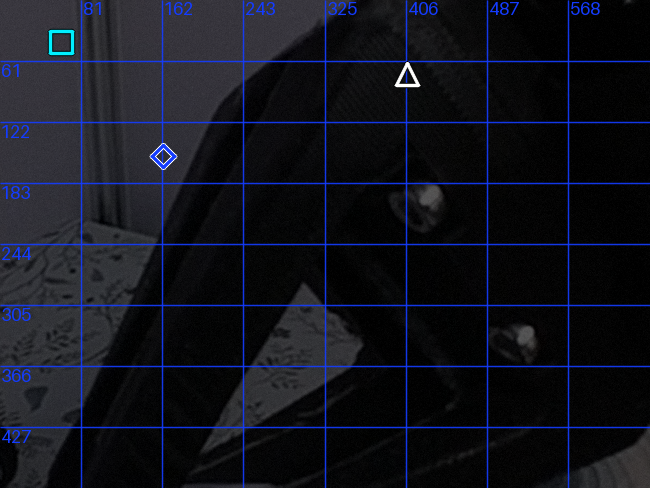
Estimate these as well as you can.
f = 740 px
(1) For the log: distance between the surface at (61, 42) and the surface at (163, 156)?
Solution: 16.8 centimetres.
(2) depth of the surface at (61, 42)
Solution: 72.4 centimetres.
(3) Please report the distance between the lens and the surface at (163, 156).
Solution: 79.3 centimetres.
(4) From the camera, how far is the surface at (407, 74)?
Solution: 7.5 centimetres.
